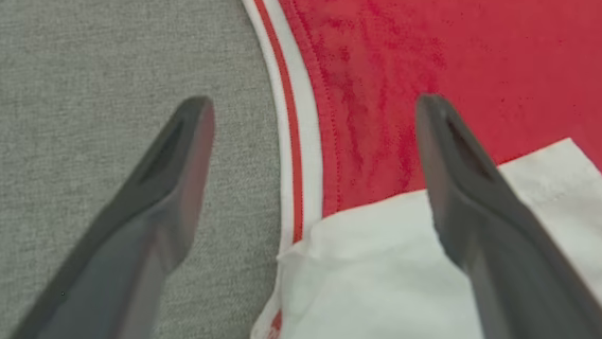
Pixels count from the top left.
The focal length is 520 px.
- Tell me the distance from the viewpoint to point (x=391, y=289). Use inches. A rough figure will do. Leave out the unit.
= 7
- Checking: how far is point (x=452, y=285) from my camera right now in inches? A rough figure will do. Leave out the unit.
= 7
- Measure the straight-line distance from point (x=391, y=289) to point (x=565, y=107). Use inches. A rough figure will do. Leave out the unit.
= 4
